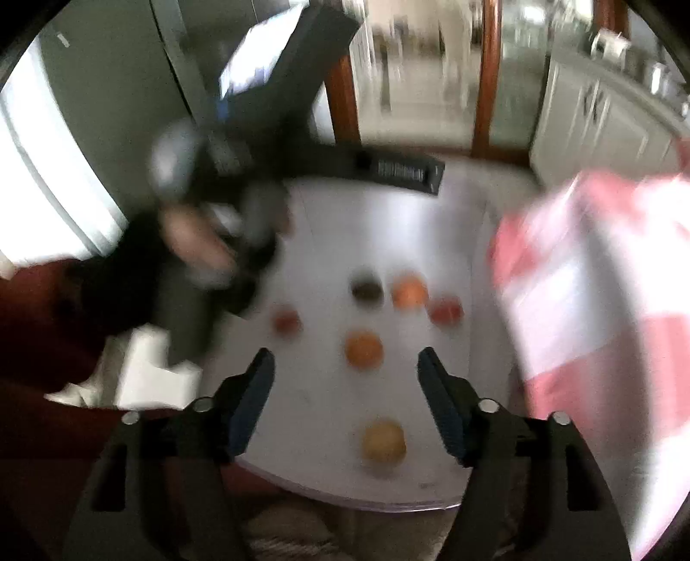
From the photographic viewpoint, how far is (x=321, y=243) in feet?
1.348

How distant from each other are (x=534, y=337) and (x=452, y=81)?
1.572 metres

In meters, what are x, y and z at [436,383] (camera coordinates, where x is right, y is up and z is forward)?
(0.034, -0.036, 0.091)

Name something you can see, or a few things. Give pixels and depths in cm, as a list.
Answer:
- white box [152,370]: 31.5 cm
- orange [409,293]: 34.0 cm
- dark fruit [367,290]: 35.4 cm
- yellow fruit [383,442]: 24.5 cm
- red fruit [446,311]: 31.6 cm

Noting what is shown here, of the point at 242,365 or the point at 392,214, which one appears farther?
the point at 392,214

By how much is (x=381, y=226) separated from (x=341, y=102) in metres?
1.132

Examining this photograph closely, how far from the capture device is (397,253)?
0.382 metres

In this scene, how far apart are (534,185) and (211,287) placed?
5.077 feet

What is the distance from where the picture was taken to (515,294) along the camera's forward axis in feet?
0.459

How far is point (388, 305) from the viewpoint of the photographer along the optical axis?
338mm

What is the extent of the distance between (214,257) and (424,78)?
159.6 centimetres

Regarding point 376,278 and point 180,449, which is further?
point 376,278

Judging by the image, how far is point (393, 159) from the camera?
0.136 metres

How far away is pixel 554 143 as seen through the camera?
776 millimetres

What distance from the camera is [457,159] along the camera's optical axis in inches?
49.66

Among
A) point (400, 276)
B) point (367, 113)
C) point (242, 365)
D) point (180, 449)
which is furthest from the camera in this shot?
point (367, 113)

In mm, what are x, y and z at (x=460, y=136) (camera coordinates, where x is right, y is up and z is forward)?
(704, 926, 1342)

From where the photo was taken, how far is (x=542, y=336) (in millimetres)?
122
